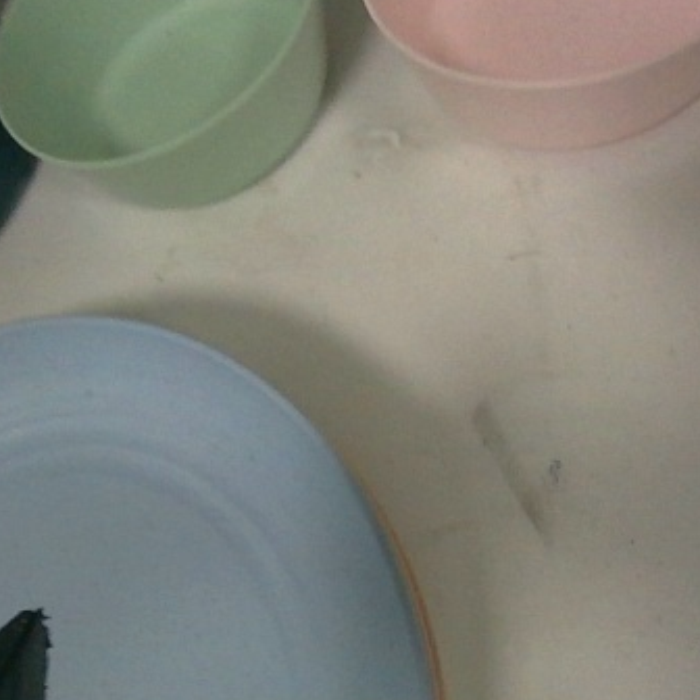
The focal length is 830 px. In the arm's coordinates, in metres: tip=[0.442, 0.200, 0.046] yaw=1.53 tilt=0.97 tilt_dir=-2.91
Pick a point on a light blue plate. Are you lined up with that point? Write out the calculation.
Light blue plate: at (98, 471)
Going straight down, the gripper lands at: (485, 698)
Offset right in the picture: about -0.113 m
Offset up in the picture: about 0.068 m
Picture right, in the arm's axes = (cos(yaw), sin(yaw)) = (cos(1.53), sin(1.53)) = (0.041, 0.999)
Picture up, in the arm's axes = (-sin(yaw), cos(yaw)) = (-0.999, 0.041)
Move = offset right * picture right + offset up * picture up = -0.113 * (0.041, 0.999) + 0.068 * (-0.999, 0.041) = (-0.073, -0.110) m
Goal = tip + move = (0.442, 0.200) + (-0.073, -0.110) = (0.369, 0.090) m
Length of the move = sqrt((-0.073)^2 + (-0.110)^2) = 0.132 m
Lined up (within 0.02 m)? 0.132 >= 0.02, so no
